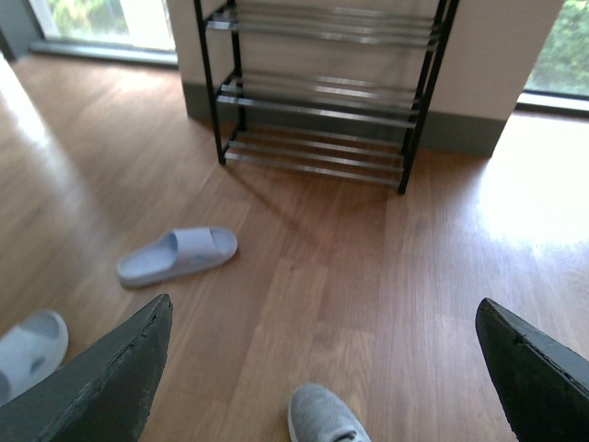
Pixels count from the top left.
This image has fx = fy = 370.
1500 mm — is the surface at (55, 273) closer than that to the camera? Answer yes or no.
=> Yes
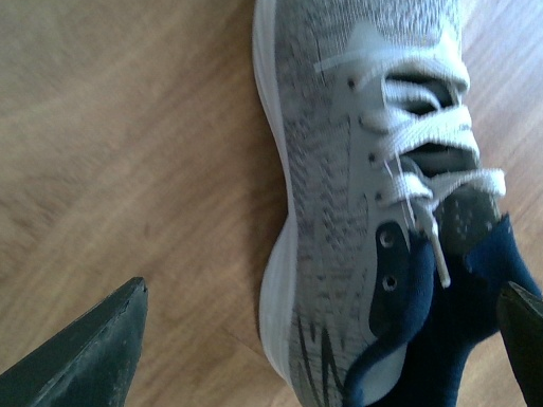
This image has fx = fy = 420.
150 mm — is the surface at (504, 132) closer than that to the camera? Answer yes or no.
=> No
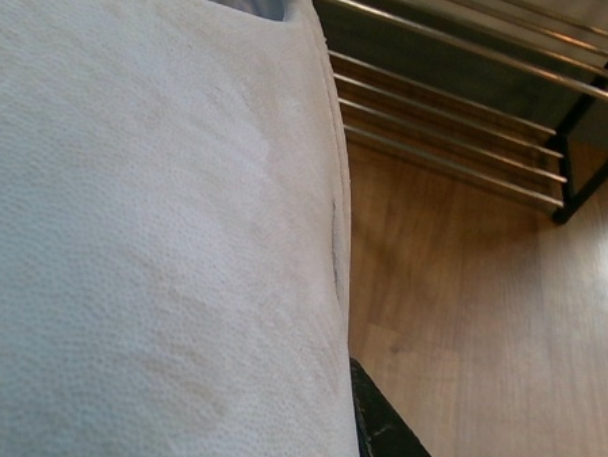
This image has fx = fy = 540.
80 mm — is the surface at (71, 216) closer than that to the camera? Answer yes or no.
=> Yes
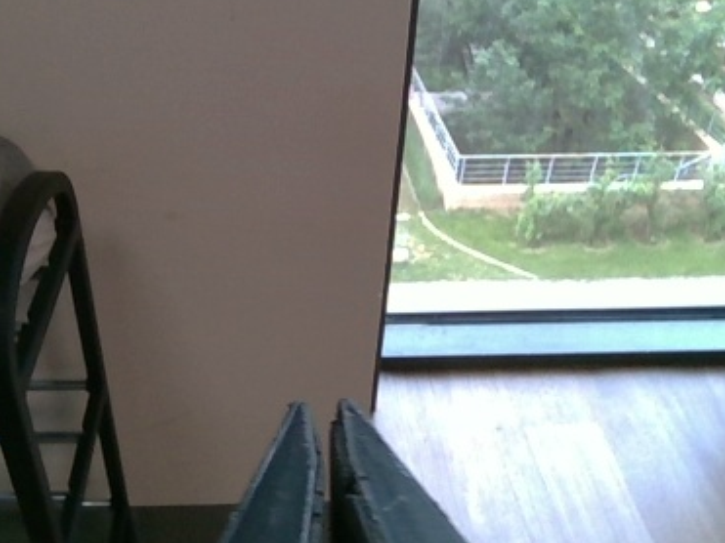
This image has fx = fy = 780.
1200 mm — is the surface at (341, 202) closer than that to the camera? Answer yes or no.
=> Yes
